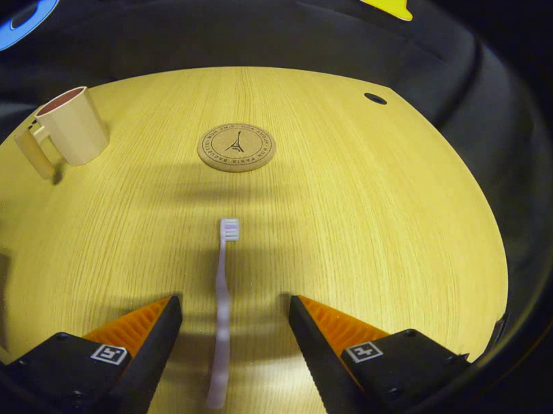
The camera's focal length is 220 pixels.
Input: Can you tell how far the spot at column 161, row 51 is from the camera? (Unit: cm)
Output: Estimated at 32.0 cm.
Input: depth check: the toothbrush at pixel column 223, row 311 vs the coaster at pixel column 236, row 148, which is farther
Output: I'd go with the coaster.
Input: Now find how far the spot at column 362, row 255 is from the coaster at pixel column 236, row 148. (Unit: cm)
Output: Looks like 19.1 cm.
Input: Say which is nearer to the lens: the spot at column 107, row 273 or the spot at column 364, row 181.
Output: The spot at column 107, row 273 is closer.
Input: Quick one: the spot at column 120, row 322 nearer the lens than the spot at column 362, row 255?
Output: Yes.
